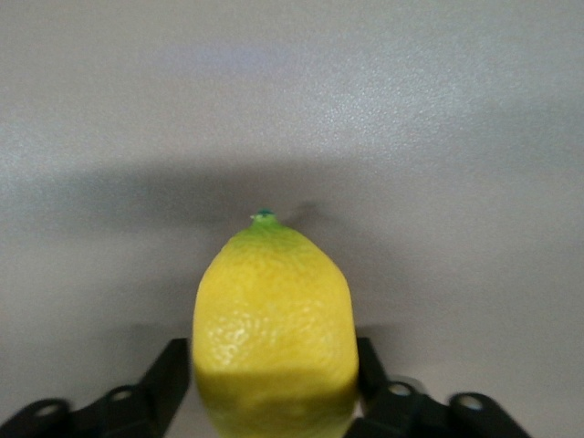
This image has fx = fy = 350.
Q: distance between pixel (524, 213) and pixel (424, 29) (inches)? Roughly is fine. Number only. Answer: 3
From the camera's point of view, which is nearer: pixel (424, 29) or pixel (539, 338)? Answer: pixel (424, 29)
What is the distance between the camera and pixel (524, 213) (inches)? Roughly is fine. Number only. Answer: 6
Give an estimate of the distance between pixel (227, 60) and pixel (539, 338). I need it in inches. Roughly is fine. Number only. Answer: 7
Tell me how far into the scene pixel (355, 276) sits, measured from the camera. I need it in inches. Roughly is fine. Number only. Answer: 6
